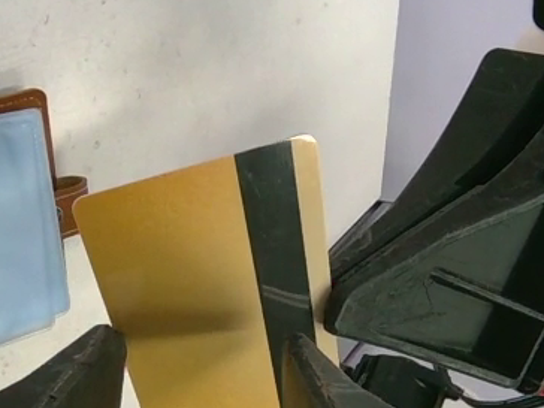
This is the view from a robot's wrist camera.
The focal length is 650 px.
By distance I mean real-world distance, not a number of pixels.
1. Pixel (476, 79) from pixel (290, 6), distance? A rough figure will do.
267 mm
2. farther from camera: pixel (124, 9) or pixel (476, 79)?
pixel (124, 9)
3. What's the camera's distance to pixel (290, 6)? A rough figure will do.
466 mm
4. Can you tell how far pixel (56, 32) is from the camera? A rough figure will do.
280 mm
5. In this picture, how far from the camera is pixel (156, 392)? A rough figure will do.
150 mm
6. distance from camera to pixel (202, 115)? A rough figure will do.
396 mm
